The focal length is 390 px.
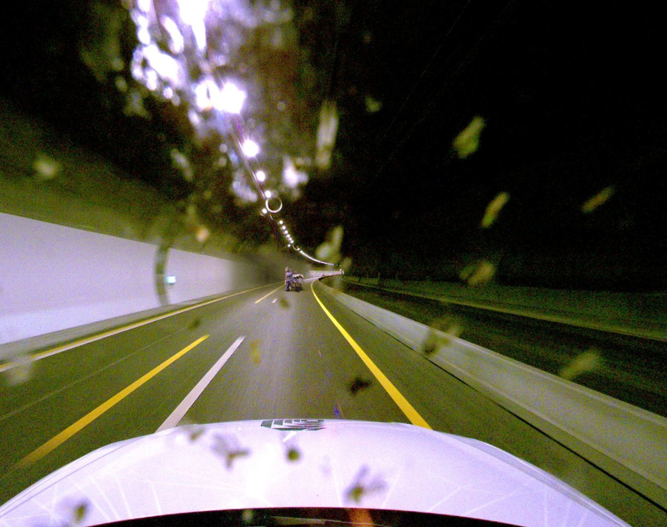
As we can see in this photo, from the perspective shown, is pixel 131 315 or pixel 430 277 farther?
pixel 430 277

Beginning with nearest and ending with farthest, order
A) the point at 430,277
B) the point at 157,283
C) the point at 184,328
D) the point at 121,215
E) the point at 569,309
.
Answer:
the point at 184,328 < the point at 121,215 < the point at 569,309 < the point at 157,283 < the point at 430,277

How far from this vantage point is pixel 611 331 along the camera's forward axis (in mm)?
10378

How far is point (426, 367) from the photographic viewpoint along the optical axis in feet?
21.0

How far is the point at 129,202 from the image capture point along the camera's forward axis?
13525 millimetres

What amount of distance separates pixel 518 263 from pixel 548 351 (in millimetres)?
11378

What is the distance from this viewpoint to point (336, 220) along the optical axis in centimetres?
4636

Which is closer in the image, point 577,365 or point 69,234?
point 577,365

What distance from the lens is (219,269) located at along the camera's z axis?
32699mm

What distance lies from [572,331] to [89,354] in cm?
1116

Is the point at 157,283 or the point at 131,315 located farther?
the point at 157,283

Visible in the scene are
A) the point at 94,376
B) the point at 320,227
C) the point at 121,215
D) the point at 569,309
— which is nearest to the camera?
the point at 94,376

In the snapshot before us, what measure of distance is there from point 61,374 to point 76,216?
7.04 m

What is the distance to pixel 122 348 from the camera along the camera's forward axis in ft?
24.6

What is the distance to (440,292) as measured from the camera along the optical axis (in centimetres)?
2691

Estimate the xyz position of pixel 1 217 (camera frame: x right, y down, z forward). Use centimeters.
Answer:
(-765, -106, 805)

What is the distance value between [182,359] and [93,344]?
2.99 meters

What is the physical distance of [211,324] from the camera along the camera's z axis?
11.3m

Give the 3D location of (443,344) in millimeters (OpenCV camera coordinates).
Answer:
(1708, 1288, 6407)

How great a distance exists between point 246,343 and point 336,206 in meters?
30.5

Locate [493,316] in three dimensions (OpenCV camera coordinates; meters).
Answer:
(5.24, 1.78, 13.64)

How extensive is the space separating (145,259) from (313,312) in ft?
27.3

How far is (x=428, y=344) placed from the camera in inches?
277
